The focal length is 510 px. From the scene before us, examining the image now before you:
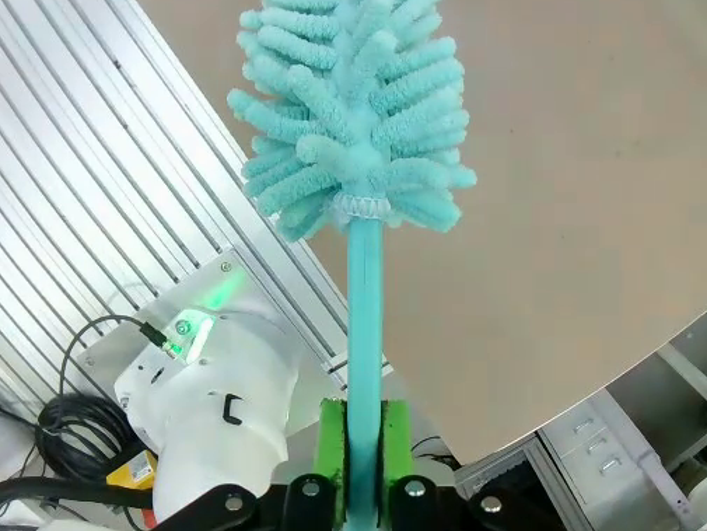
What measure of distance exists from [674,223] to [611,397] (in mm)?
1223

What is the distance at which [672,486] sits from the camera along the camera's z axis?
1067mm

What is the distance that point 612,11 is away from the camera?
13.23 inches

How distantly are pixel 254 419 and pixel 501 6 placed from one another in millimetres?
381

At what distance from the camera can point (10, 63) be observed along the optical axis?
411 millimetres

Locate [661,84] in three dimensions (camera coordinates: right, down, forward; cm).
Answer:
(26.8, -15.7, 36.3)

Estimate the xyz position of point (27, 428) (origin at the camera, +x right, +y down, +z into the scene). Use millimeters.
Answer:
(-444, 220, 564)

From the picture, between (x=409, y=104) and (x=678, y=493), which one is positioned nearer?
(x=409, y=104)

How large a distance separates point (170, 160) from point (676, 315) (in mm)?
547

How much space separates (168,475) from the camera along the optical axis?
1.148 ft

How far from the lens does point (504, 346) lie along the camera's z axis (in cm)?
43.6

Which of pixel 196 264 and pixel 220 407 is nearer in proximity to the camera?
pixel 220 407

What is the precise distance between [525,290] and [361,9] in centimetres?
33.7

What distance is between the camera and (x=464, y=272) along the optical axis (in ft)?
1.325

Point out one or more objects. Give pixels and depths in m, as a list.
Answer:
- duster [353, 90]: 0.128 m

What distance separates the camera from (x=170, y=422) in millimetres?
417

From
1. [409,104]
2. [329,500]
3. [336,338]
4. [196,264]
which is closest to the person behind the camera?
[329,500]

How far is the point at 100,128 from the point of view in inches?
17.84
